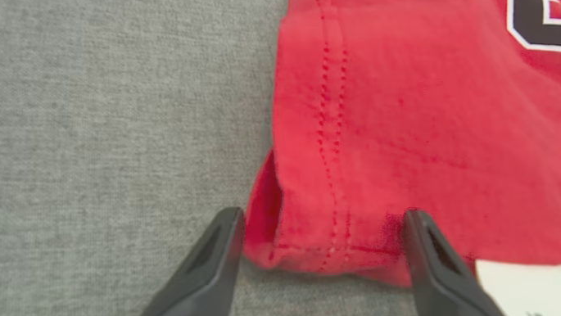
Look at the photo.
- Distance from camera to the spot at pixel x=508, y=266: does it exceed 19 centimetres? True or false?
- False
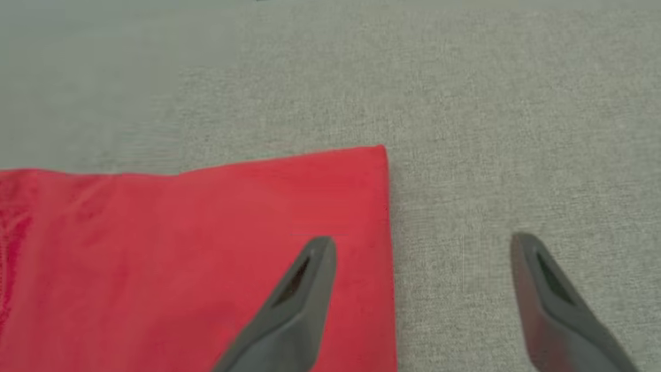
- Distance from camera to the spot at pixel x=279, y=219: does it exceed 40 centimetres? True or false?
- False
